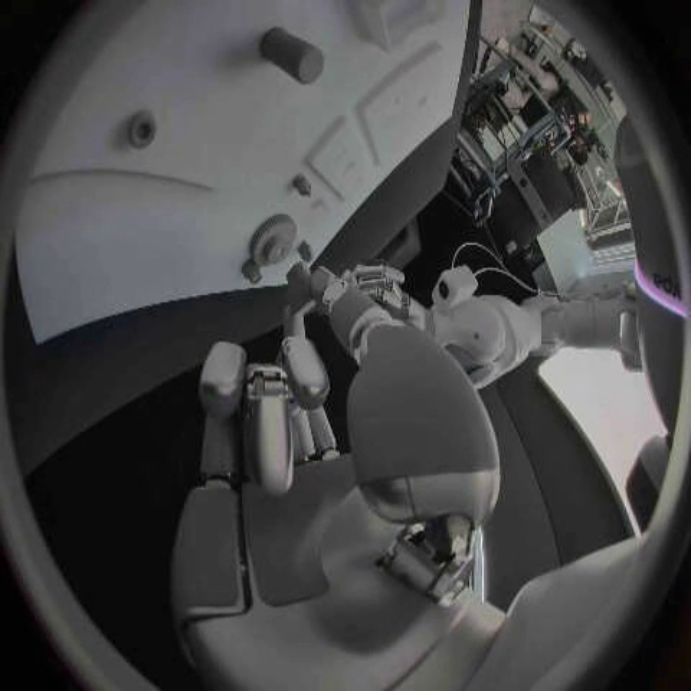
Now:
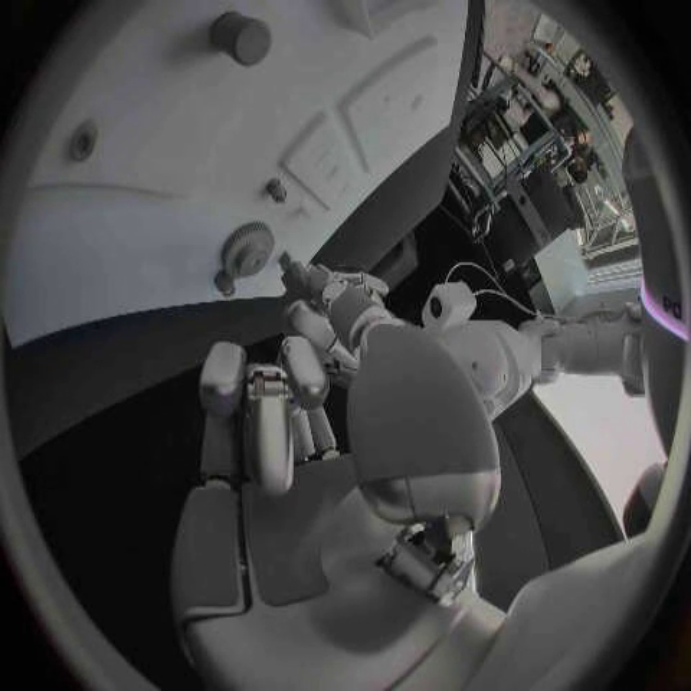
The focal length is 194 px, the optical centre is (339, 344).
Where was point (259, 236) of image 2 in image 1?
[284, 227]
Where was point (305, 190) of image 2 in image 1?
[325, 184]
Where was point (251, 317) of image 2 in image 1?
[268, 305]
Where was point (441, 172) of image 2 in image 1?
[443, 159]
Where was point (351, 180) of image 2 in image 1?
[364, 173]
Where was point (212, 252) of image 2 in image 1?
[241, 242]
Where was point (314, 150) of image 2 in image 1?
[335, 148]
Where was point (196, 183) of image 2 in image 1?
[234, 178]
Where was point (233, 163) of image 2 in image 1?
[267, 161]
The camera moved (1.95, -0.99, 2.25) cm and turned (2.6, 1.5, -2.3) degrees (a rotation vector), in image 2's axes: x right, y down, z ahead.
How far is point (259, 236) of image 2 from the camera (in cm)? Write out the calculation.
Same point in image 1: (284, 227)
Lens distortion: too large to triangulate
Depth ≈ 17.4 cm
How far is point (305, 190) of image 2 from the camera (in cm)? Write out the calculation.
Same point in image 1: (325, 184)
Lens distortion: too large to triangulate
Depth ≈ 17.9 cm
